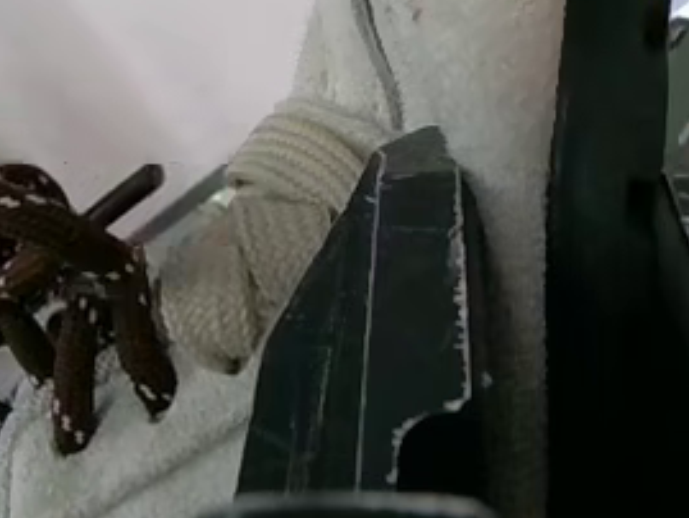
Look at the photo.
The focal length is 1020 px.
Need the farther of pixel <618, 326> and pixel <339, 91> from the camera.
(1) pixel <618, 326>
(2) pixel <339, 91>
(2) pixel <339, 91>
Pixel <285, 211> vs pixel <393, 255>: is the first one farther from the camera?
(1) No
(2) Yes
(2) Yes
How much distance separates the camera from pixel <610, 85>?
(1) 0.183 meters
(2) 0.042 meters
(3) 0.088 meters
(3) 0.088 meters
Let me know the depth of pixel <646, 198>.
(1) 0.084 meters
(2) 0.183 meters
(1) 0.084 meters
Tell me how far into the scene pixel <521, 50> sits, measured from the camera.
(1) 0.092 meters
(2) 0.058 meters
(1) 0.092 meters
